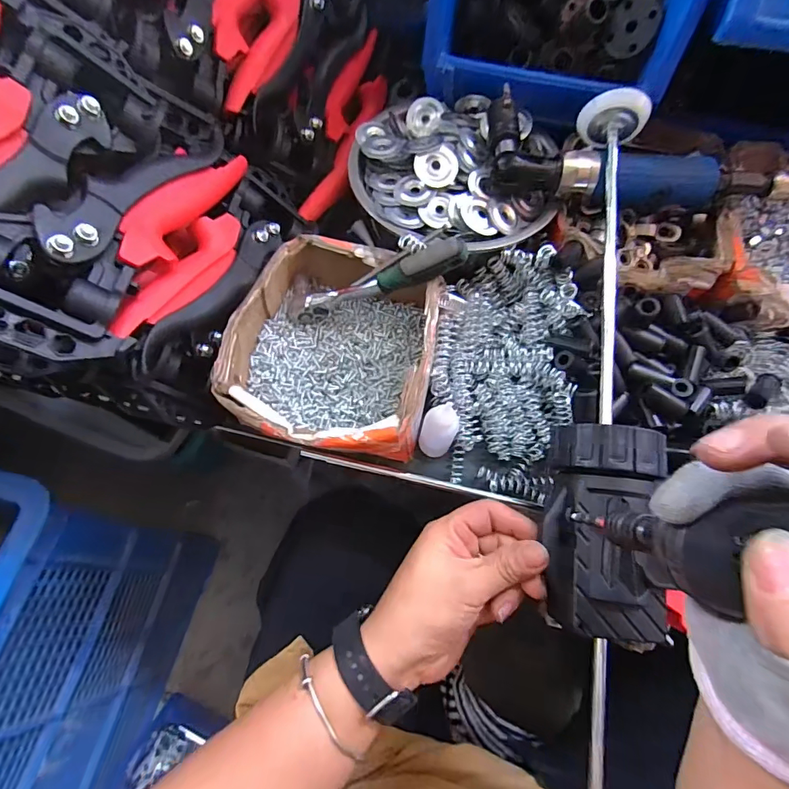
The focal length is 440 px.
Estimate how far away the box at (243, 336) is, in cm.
33.3
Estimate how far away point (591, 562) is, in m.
0.232
